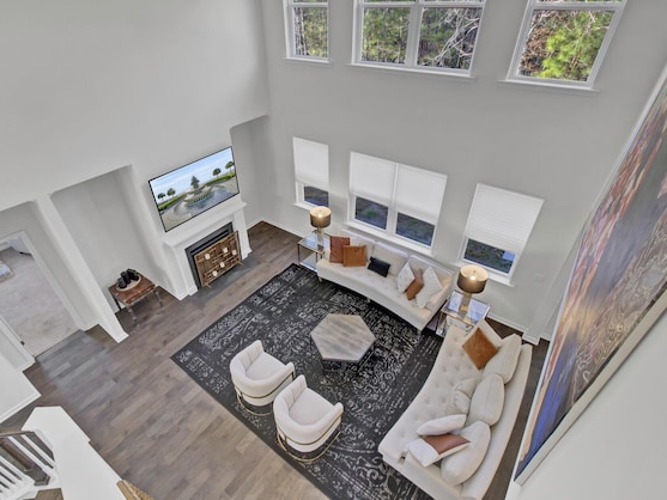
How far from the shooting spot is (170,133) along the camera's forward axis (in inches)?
222

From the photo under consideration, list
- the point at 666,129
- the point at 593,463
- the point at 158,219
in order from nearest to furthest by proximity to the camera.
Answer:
the point at 593,463, the point at 666,129, the point at 158,219

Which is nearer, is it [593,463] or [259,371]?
[593,463]

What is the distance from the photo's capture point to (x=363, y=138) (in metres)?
6.12

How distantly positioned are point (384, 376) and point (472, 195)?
9.91 feet

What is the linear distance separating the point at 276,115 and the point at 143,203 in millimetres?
3003

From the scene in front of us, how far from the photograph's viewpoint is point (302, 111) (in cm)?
664

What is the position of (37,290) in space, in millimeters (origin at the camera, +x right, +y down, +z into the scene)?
(-5986, 813, 7179)

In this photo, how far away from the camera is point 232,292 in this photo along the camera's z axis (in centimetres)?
702

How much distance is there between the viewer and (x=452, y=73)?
4946mm

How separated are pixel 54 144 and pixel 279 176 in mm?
4161

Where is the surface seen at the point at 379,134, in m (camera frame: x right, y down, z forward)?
(0.73, -1.86, 5.92)

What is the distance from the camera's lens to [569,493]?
1.34m

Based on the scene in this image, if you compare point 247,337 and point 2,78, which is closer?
point 2,78

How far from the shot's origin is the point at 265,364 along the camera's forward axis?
5.12 m

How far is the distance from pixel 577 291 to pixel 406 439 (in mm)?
2510

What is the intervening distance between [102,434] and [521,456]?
200 inches

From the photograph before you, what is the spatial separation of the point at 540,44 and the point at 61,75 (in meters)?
5.67

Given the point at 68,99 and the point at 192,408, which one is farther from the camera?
the point at 192,408

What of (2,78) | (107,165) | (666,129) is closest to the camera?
(666,129)

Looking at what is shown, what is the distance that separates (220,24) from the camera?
5.73 meters

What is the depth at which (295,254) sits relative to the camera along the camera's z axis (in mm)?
7922

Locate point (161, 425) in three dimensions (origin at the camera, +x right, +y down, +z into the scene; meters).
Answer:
(-2.39, 2.42, 4.96)
